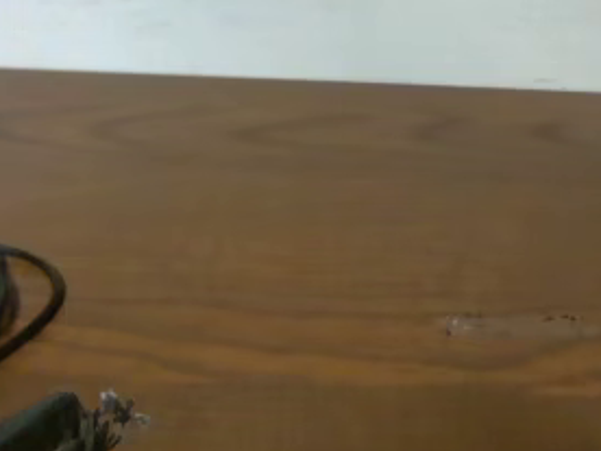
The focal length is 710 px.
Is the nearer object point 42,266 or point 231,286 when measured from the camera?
point 231,286

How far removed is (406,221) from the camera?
1.418ft

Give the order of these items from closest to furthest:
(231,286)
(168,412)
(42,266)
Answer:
(168,412), (231,286), (42,266)

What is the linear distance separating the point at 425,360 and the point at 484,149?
22.1cm

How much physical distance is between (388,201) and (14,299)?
0.215 meters

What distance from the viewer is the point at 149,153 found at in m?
0.524

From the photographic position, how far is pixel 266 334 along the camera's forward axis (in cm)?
36.1

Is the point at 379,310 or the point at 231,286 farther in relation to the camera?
the point at 231,286

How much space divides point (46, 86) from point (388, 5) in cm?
29.1

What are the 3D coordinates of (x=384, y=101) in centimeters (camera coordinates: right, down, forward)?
(7.1, -10.3, 58.0)

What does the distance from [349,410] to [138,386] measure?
97mm

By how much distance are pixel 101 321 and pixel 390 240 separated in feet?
0.527

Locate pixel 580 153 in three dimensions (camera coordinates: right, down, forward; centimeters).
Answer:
(20.5, -5.3, 49.0)

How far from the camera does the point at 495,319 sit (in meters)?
0.354

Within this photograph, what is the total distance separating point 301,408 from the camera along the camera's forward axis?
319 millimetres

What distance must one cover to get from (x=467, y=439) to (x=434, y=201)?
18.8 cm

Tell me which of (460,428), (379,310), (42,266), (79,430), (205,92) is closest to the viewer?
(79,430)

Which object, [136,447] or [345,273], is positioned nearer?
[136,447]

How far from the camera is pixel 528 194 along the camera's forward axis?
449 mm

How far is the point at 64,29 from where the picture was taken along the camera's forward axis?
24.98 inches

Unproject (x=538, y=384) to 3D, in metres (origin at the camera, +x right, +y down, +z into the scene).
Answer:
(0.110, 0.074, 0.315)

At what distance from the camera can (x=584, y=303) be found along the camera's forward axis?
1.173 ft

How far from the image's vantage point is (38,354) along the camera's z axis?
36.3 centimetres
